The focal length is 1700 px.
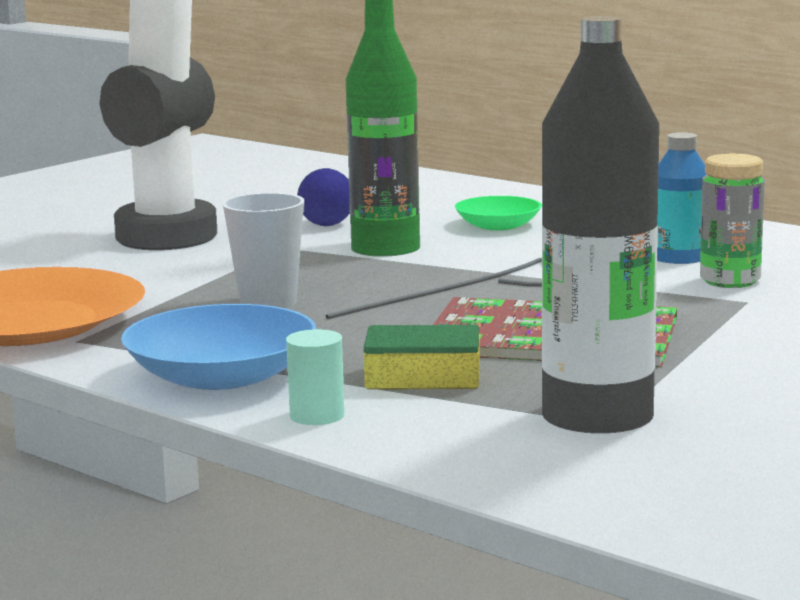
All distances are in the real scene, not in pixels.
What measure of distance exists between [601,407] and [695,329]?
0.28 metres

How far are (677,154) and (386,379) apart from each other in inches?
19.65

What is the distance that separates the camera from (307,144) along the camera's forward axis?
5170 mm

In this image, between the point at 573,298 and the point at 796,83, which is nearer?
the point at 573,298

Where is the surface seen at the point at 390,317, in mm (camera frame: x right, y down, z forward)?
(-9, 17, 1604)

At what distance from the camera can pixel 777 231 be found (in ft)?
6.17

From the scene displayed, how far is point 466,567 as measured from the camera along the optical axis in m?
3.07

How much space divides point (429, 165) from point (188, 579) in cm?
206.3

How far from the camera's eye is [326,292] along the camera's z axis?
169.1 centimetres

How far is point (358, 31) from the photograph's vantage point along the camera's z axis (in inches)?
193.72

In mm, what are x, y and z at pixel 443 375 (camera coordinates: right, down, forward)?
(36, 62, 1402)

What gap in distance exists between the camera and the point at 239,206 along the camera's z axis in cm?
165.8

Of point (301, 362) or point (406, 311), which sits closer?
point (301, 362)

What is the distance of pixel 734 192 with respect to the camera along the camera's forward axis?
1.64m

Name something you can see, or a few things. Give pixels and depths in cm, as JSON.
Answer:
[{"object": "ball", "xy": [325, 196], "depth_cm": 191.4}]

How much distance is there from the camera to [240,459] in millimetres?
1317

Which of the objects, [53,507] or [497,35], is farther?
[497,35]

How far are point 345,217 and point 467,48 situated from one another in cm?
279.6
